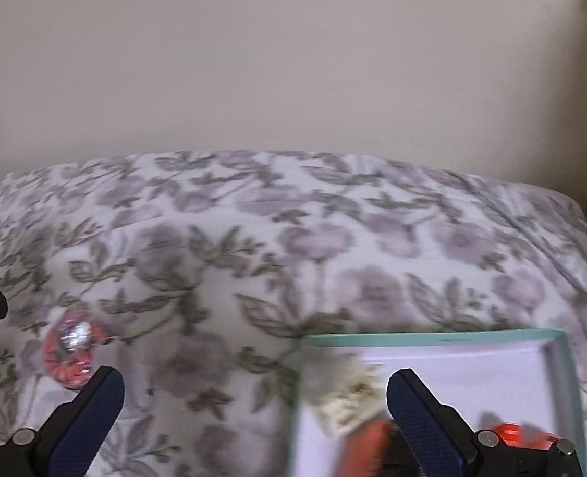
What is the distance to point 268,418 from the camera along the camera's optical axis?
7.68 inches

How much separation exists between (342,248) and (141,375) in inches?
8.12

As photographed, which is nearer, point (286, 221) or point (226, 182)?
point (286, 221)

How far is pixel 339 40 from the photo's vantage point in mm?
320

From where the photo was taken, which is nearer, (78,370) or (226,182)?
(78,370)

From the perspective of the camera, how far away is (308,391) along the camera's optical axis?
18.3 centimetres

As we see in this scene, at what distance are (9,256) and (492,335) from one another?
0.562 m

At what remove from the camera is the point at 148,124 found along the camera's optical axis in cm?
42.4

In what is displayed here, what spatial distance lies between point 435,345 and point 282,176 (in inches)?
9.79

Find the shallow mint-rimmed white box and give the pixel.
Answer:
[560, 340]

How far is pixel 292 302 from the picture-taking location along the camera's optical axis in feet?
0.849

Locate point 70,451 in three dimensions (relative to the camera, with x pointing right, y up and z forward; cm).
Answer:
(-5.6, -5.3, 5.3)

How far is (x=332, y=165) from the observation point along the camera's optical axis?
1.265 ft

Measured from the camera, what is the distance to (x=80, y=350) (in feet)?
0.680

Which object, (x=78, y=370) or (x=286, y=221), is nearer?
(x=78, y=370)

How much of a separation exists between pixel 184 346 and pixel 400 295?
183mm

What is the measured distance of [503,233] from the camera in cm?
30.6

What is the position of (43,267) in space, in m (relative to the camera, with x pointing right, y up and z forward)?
(-0.298, -0.027, 0.299)
